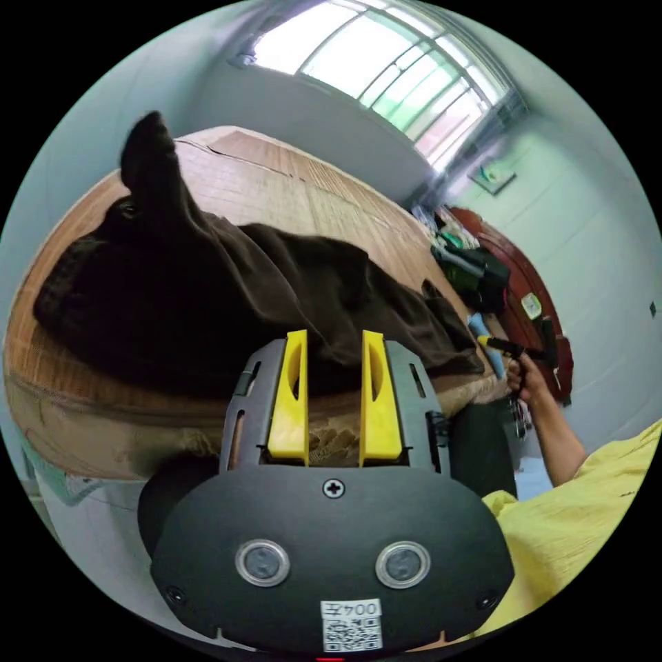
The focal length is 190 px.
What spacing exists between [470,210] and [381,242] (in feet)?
8.22

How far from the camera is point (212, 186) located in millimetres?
354

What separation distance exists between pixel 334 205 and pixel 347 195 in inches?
12.26

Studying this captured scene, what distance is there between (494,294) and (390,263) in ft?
4.14

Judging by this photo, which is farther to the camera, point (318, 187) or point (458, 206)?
point (458, 206)

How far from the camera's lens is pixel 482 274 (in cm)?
105.7

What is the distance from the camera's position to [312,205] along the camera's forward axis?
568 millimetres

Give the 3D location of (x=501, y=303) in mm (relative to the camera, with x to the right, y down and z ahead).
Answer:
(1478, -313, 1325)

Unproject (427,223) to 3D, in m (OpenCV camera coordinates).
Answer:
(1.189, -1.481, 2.078)

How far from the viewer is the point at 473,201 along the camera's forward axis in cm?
193.6

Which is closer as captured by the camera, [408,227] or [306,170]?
[306,170]

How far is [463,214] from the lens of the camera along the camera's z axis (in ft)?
6.58

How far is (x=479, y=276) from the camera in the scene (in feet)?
3.52

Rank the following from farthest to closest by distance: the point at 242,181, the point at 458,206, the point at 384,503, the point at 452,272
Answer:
the point at 458,206 > the point at 452,272 > the point at 242,181 > the point at 384,503

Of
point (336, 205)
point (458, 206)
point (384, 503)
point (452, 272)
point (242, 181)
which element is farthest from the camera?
point (458, 206)

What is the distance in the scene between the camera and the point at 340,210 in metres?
0.68

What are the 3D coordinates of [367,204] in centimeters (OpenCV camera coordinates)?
(19.8, -79.7, 99.0)

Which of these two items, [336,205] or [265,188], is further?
[336,205]

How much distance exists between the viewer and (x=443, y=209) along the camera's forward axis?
2.15 m

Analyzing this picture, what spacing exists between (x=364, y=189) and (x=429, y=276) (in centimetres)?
95.6

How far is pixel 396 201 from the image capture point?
2.26 meters

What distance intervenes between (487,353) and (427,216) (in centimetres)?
230.5

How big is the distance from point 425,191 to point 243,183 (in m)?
2.91
